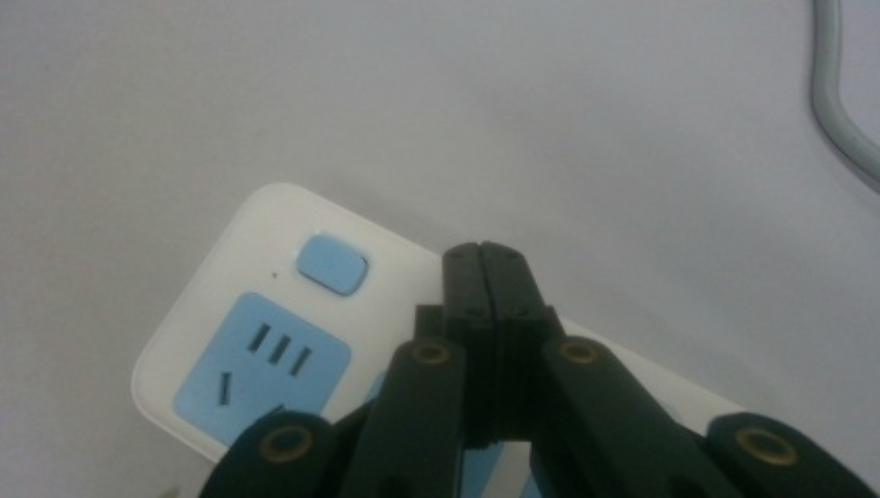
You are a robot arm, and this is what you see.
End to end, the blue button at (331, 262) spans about 2 centimetres.
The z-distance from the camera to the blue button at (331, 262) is 12 centimetres.
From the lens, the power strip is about 12 centimetres away.
